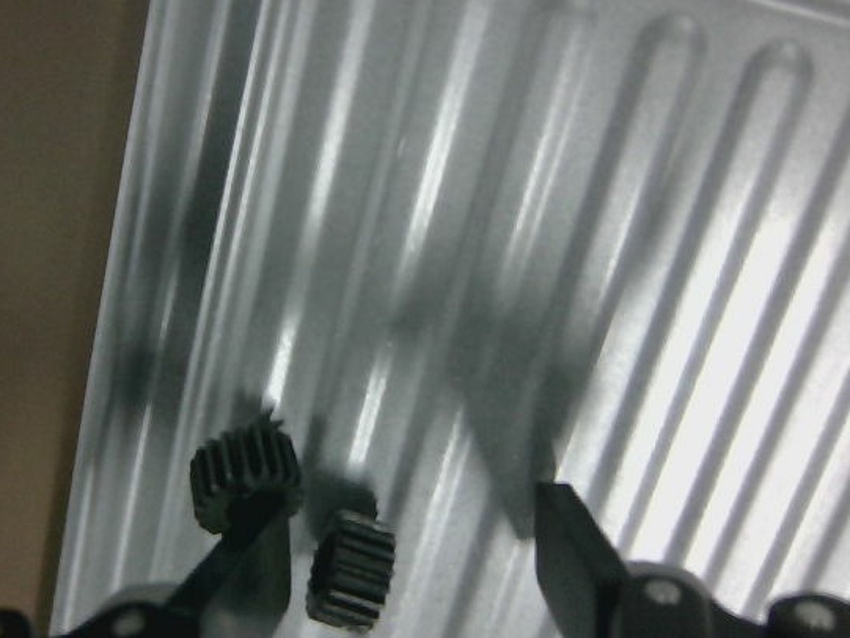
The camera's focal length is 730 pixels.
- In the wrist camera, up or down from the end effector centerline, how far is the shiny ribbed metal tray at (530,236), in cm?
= up 6
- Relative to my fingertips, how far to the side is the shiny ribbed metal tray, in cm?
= right 2
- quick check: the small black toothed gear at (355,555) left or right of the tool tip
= left
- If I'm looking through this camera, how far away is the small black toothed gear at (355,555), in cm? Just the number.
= 14
